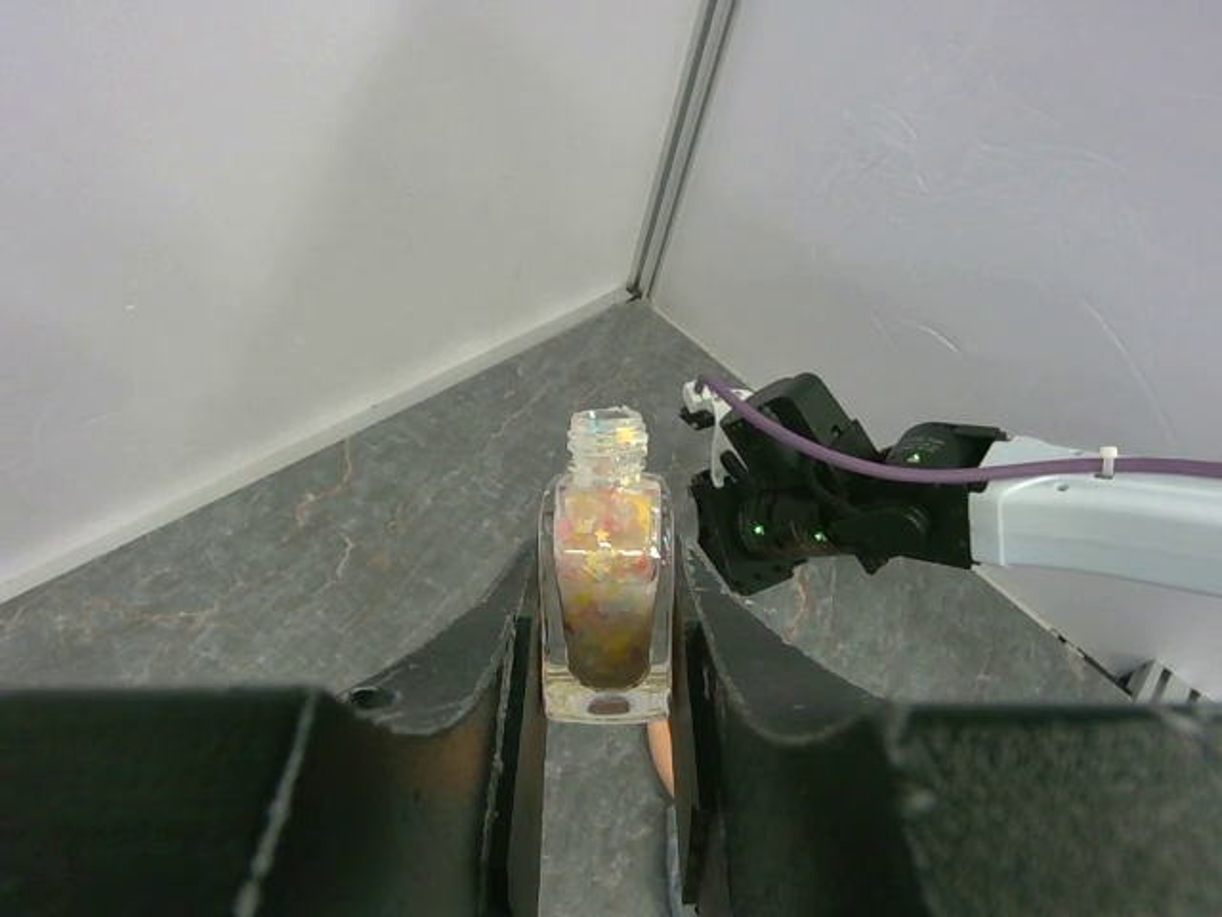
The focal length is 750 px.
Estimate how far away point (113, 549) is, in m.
0.613
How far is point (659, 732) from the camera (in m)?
0.588
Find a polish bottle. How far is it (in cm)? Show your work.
Pixel: (604, 516)
Opposite edges: (607, 409), (607, 723)
Apparent size = 723 - 409 = 314 px
Actual size: about 5.0 cm
Depth = focal length * actual size / apparent size = 750 * 5.0 / 314 = 11.9 cm
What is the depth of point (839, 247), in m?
0.792
